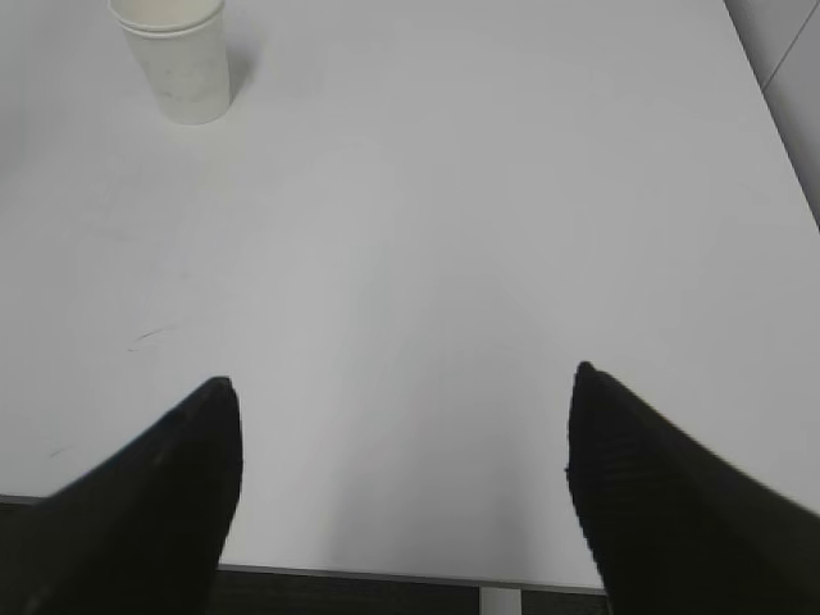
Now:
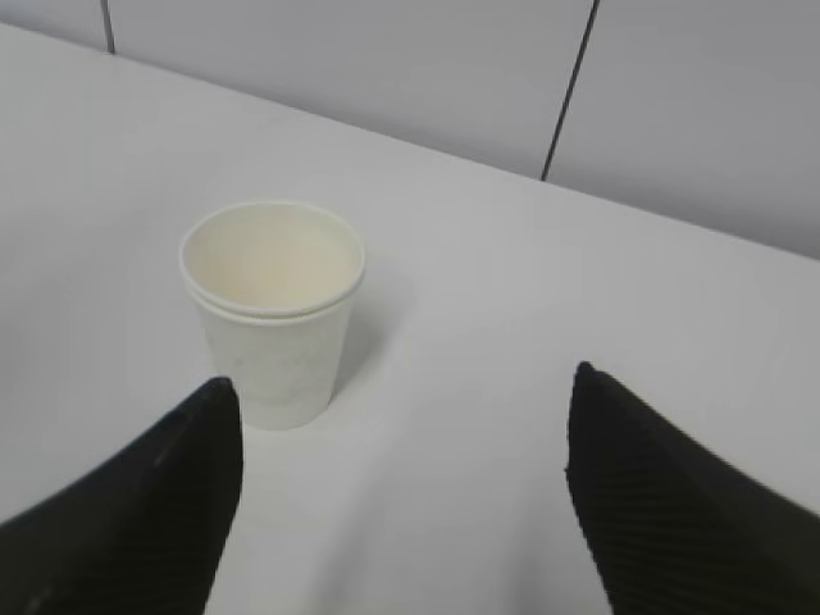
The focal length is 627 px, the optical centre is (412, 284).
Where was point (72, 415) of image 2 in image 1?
[71, 140]
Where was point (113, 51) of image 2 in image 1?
out of view
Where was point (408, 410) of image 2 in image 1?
[279, 97]
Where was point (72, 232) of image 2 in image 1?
[0, 41]
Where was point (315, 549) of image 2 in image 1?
[246, 168]
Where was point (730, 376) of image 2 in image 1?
[475, 38]
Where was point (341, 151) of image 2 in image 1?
out of view
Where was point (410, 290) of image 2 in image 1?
[260, 29]
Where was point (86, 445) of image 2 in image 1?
[89, 152]
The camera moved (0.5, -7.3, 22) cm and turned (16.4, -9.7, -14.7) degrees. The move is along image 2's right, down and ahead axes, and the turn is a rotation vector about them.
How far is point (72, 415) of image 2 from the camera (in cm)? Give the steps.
In image 1: (71, 140)
Lens distortion: small
Without the rotation = (71, 140) rotated by (-16.4, 9.7, 14.7) degrees = (227, 264)
Disparity in x = 227 - 72 = 155 px
Pixels from centre = 227 - 412 = -185 px
Depth = (focal length * move right - pixels from centre * move ahead) / disparity = (627 * 0.5 - (-185) * 22) / 155 = (313.5 - (-4070)) / 155 = 4383.5 / 155 = 28.3 cm
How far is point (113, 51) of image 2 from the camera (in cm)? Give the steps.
In image 1: out of view, so can't triangulate
Depth: about 58.9 cm
